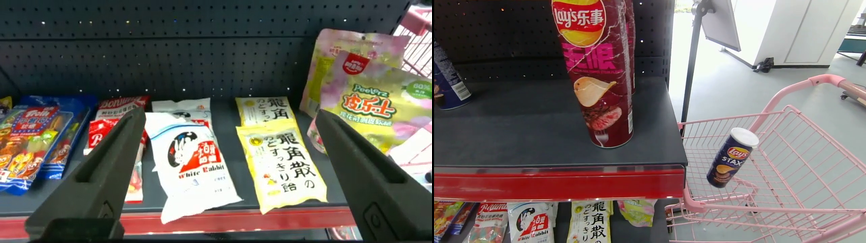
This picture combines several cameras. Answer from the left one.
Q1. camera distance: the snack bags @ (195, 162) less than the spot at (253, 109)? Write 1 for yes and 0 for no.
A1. 1

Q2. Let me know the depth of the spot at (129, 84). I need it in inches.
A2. 17.9 inches

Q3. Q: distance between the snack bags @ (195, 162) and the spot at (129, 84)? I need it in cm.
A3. 23.8 centimetres

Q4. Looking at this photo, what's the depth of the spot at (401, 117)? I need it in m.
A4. 0.301 metres

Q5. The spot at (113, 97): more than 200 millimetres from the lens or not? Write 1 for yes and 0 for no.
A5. 1

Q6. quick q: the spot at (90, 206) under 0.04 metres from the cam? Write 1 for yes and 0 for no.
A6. 0

